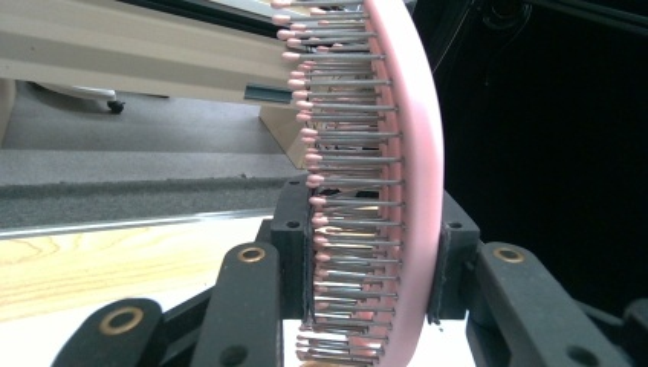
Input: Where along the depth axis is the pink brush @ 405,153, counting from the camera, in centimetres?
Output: 7.9 centimetres
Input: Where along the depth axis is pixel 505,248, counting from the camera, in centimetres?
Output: 7.8 centimetres
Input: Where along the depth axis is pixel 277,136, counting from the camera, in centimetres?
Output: 184.9 centimetres
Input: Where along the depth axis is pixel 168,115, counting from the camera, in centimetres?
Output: 170.5 centimetres
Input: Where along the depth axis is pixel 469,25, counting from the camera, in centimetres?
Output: 122.8 centimetres
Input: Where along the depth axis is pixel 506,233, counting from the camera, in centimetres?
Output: 122.6 centimetres
